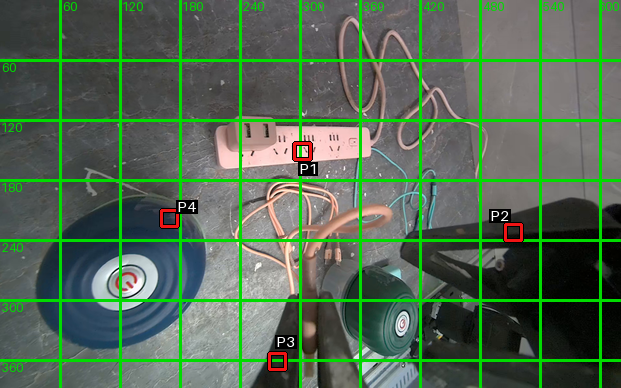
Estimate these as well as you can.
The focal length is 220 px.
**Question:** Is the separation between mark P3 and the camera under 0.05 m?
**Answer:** no

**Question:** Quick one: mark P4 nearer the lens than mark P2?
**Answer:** no

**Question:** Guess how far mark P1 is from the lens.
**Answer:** 0.282 m

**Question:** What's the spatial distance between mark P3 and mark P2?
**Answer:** 0.123 m

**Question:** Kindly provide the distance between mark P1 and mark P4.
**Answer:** 0.175 m

